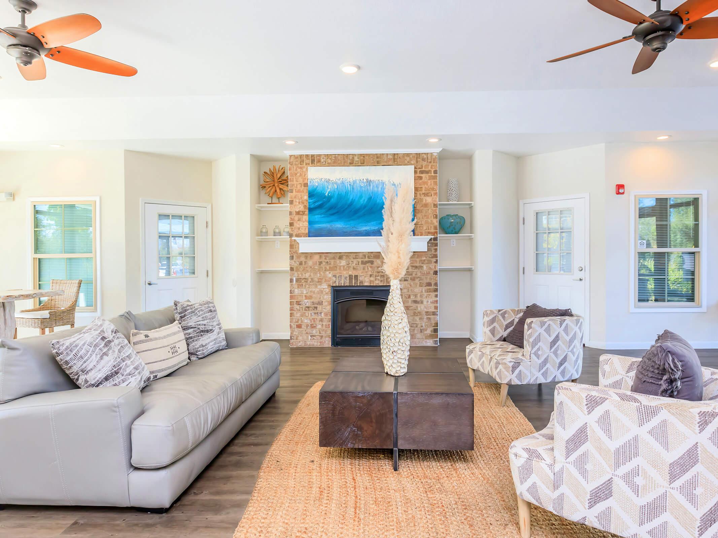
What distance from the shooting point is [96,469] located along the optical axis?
1852 millimetres

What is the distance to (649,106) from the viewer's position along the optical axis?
4693 millimetres

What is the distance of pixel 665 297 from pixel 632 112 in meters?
2.33

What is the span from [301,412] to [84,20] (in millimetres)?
2943

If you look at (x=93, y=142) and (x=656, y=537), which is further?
(x=93, y=142)

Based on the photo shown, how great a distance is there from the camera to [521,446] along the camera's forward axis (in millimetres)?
1676

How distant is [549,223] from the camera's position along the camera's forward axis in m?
5.79

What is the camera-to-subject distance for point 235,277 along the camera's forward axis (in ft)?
19.7

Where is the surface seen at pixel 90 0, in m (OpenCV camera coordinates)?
(-1.86, -1.86, 2.96)

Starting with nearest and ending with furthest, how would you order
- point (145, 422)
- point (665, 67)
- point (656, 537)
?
point (656, 537)
point (145, 422)
point (665, 67)

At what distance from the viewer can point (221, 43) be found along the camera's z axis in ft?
11.8

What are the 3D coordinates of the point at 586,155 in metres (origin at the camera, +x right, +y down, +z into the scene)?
(2.91, -1.45, 5.43)

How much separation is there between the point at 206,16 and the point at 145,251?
3533 mm

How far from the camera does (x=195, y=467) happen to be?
210 cm

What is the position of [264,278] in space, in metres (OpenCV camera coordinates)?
(-1.40, 0.14, 6.30)

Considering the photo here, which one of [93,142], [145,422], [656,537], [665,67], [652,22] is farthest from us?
[93,142]

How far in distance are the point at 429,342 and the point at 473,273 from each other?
119 cm

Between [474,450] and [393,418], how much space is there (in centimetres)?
60

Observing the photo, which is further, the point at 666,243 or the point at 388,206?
the point at 666,243

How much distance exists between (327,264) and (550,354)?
3.26 m

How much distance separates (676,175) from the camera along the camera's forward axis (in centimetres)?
527

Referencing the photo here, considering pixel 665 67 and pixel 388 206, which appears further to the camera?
pixel 665 67

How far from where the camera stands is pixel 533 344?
3.11 m
